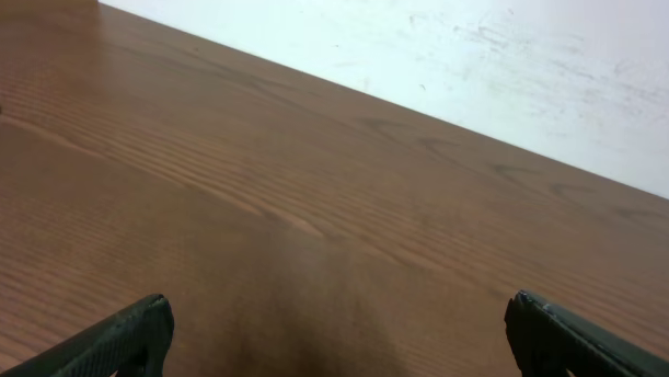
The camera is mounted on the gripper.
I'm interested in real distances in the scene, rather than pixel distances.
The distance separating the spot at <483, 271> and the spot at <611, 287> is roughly 15.9 cm.
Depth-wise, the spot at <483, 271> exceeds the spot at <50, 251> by 9.4 cm.
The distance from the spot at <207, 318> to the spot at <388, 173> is 26.8 cm.
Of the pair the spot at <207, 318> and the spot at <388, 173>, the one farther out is the spot at <388, 173>.
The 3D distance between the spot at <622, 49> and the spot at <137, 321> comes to 64.5 cm.
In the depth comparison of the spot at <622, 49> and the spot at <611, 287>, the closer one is the spot at <611, 287>.
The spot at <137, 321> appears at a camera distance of 8.0 cm.
